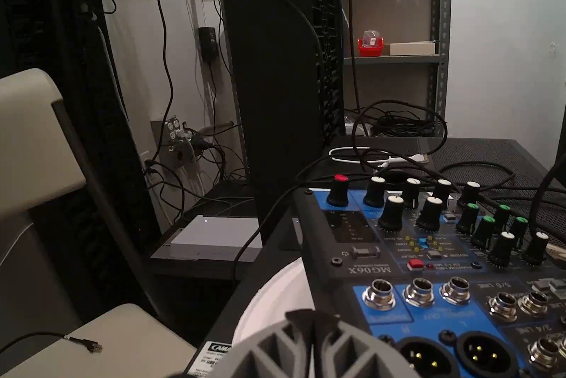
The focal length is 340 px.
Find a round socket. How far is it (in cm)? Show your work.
Location: (484, 353)
Opposite edges: (457, 343), (517, 372)
Size in pixels = √((517 − 457)² + (372 − 343)²) = 67 px
Physical size ≈ 2.2 cm
Depth = focal length × physical size / size in pixels = 340 × 2.2 / 67 = 11.2 cm
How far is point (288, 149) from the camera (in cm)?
58.7
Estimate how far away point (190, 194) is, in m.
1.507
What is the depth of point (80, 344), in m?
0.529
